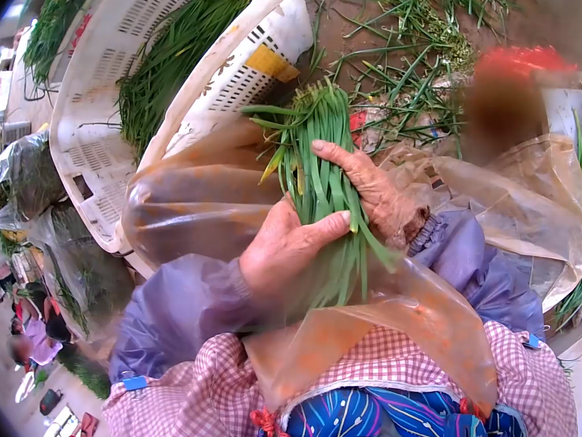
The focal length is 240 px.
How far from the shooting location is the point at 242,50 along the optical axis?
1.004 feet

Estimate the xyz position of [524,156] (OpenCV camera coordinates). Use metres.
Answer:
(0.394, -0.107, 0.255)

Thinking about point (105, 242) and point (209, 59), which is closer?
point (209, 59)

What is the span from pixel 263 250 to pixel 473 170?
0.348m

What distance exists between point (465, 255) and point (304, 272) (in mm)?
177

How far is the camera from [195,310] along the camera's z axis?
0.185m

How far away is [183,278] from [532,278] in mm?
421

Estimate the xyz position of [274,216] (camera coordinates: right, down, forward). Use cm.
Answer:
(-1.6, -0.2, 22.7)

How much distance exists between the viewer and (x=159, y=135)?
302 mm

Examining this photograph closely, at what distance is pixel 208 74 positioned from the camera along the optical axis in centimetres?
26.7

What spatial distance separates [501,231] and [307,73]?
0.556 metres

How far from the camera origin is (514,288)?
0.182 metres

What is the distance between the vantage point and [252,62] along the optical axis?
36.1 centimetres

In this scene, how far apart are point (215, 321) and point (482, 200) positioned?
15.94 inches

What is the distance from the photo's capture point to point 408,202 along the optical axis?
0.793 feet

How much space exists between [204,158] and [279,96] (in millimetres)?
330

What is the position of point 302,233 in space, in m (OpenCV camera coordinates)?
(0.010, 0.013, 0.211)

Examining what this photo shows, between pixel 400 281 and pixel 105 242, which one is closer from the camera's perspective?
pixel 400 281

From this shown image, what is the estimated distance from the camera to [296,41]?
419 mm

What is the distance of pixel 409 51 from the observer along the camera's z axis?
18.02 inches
